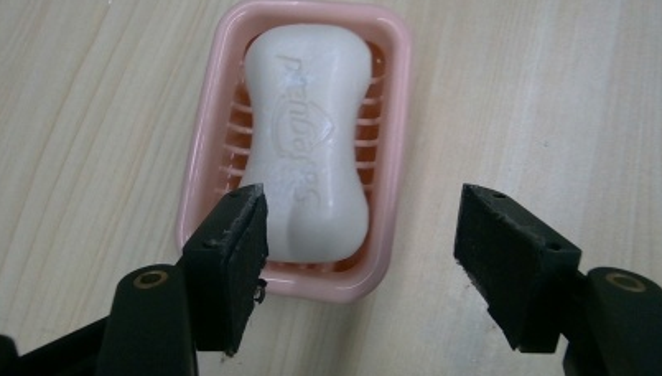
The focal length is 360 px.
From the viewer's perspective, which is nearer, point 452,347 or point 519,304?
point 519,304

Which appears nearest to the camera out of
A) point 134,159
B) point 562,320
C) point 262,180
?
point 562,320

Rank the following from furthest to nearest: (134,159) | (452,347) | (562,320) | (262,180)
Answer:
(134,159) > (452,347) > (262,180) > (562,320)

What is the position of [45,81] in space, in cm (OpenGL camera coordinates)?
(-15.5, 5.8, -19.2)

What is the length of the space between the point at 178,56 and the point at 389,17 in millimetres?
112

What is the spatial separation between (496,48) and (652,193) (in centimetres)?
9.8

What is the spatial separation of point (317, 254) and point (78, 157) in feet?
0.471

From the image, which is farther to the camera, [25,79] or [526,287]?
[25,79]

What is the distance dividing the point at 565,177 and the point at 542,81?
0.048 metres

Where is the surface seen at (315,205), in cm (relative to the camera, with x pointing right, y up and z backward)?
(-0.5, -0.6, -12.3)

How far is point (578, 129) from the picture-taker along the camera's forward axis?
169 millimetres

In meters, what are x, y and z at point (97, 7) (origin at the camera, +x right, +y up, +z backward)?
(-0.129, 0.100, -0.197)

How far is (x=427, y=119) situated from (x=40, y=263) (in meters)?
0.203

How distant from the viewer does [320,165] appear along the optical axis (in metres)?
0.124

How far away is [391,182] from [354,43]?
0.055m

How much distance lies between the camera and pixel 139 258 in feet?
0.564

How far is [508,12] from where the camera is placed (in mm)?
180

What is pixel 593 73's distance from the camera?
173mm

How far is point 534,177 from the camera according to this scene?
0.546 feet

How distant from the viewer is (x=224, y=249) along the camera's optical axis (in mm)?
69

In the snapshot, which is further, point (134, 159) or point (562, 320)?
point (134, 159)

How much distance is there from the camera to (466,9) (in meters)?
0.182

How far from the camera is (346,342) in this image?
160 mm
